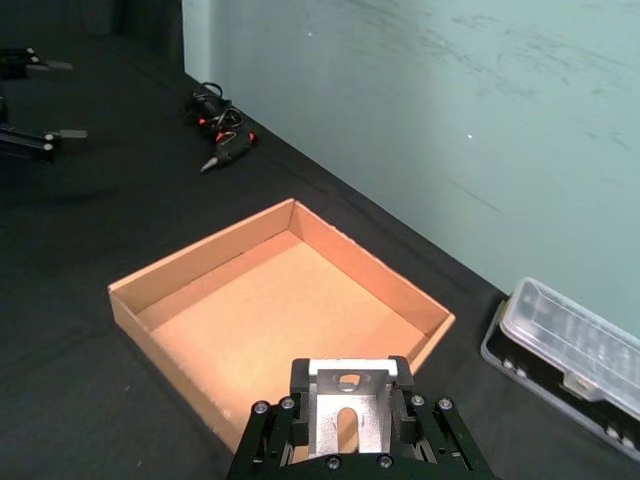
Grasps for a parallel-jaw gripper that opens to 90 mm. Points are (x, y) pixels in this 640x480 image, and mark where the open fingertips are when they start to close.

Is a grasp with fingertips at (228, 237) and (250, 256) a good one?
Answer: Yes

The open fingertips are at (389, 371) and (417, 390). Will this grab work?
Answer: Yes

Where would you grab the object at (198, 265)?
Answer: [[138, 375], [178, 350]]

